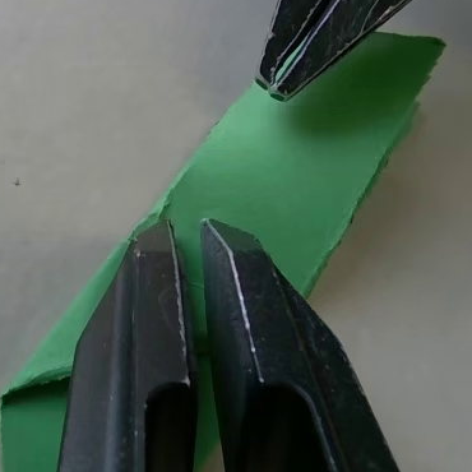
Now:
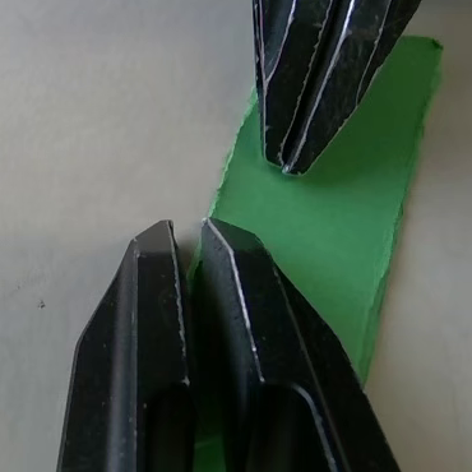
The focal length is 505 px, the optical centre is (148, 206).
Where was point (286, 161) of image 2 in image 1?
moved
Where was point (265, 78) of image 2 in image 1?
moved
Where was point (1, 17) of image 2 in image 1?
out of view
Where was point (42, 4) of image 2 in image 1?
out of view
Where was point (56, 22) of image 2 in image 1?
out of view
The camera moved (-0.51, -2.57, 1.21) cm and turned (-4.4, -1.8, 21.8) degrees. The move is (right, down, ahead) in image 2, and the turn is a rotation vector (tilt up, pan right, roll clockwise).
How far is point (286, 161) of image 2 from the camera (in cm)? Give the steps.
Match in image 1: it moved, so can't triangulate
Estimated depth ≈ 10.0 cm
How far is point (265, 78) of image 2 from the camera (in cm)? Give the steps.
Match in image 1: it moved, so can't triangulate
Estimated depth ≈ 9.7 cm
